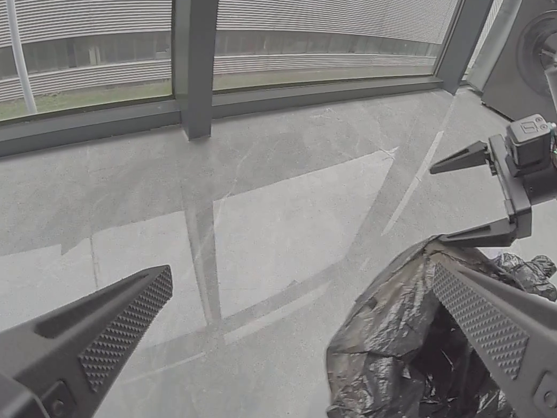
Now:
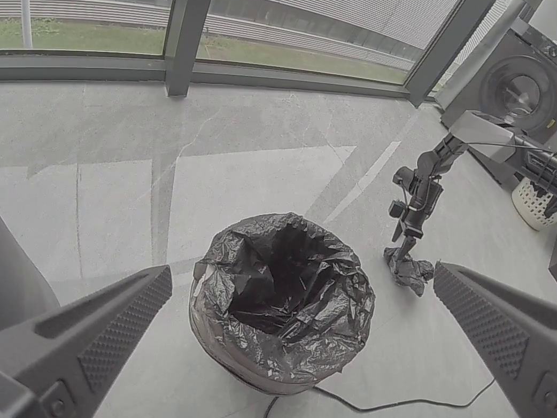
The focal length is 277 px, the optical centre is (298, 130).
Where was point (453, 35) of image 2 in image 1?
[473, 9]
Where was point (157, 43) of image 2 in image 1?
[165, 89]
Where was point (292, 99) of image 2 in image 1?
[330, 114]
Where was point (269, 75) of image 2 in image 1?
[298, 93]
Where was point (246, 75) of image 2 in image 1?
[273, 98]
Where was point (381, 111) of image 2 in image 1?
[423, 107]
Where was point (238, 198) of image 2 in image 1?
[309, 248]
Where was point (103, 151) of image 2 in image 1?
[122, 225]
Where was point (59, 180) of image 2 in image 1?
[72, 274]
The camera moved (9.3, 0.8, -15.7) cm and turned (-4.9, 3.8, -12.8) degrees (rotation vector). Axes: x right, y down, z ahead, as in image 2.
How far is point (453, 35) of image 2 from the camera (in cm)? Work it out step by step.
Match in image 1: (473, 9)
Lens distortion: too large to triangulate
Depth by eye ≈ 145.0 cm
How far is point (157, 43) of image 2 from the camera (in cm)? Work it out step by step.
Match in image 1: (165, 89)
Lens distortion: too large to triangulate
Depth by eye ≈ 85.9 cm
